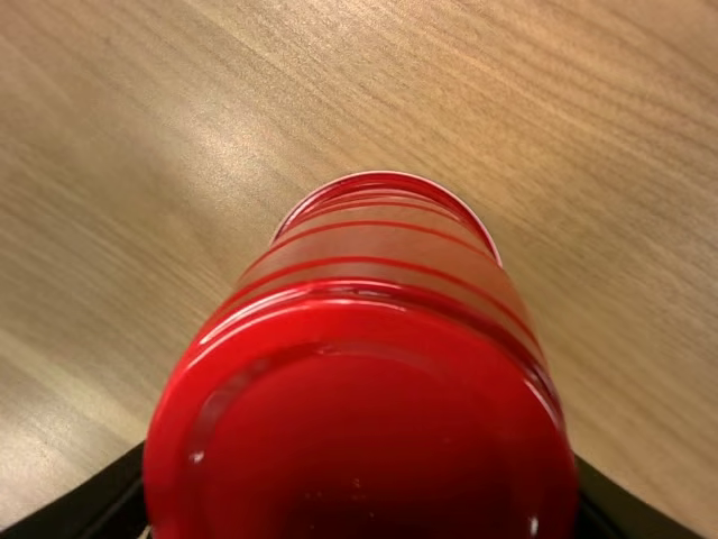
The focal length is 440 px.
<question>I'd like the distance from the camera to the cup at pixel [370, 393]. I need it in inches. Answer in a sentence.</question>
<answer>Along the camera's viewing axis, the cup at pixel [370, 393] is 2.3 inches out.</answer>
<question>Depth comparison between the point at [135, 357] and the point at [251, 481]: which is farther? Answer in a sentence.</question>
<answer>From the camera's viewpoint, the farther of the point at [135, 357] and the point at [251, 481] is the point at [135, 357].</answer>
<question>The point at [637, 277] — depth (inches)? Answer in a sentence.</question>
<answer>In camera coordinates, the point at [637, 277] has a depth of 6.4 inches.</answer>
